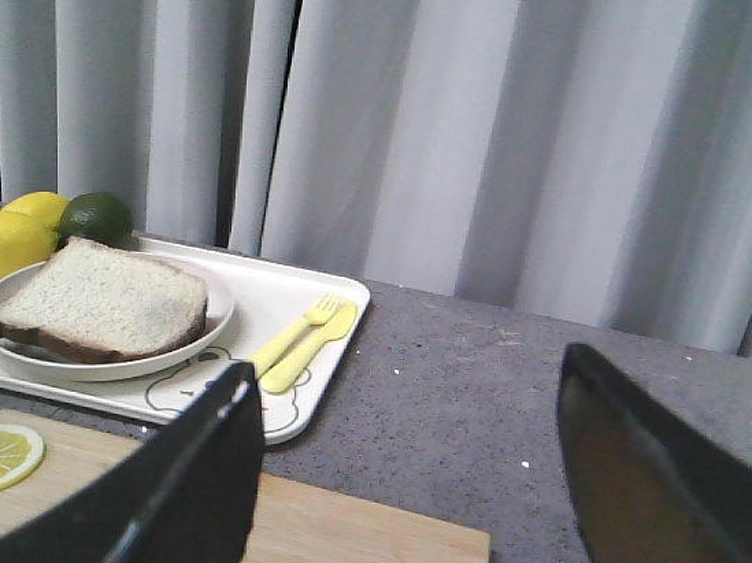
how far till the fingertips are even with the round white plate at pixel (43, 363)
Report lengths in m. Roughly 0.306 meters.
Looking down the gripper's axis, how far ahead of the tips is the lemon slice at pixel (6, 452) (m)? 0.229 meters forward.
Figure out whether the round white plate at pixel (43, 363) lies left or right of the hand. Left, as far as I can tell.
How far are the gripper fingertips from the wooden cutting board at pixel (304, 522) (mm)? I'd put it at 313 millimeters.
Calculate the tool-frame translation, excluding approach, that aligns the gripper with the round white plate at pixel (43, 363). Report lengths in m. Move 0.254 meters left and 0.188 meters down.
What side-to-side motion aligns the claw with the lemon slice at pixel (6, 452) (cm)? Close to 24.0 centimeters left.
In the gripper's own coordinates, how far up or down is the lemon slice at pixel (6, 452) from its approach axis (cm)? You'd move 20.0 centimeters down.
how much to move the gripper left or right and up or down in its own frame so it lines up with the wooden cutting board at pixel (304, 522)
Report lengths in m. You'd move 0.061 meters left and 0.228 meters down.
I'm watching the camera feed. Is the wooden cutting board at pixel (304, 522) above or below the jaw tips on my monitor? In the camera image, the wooden cutting board at pixel (304, 522) is below the jaw tips.
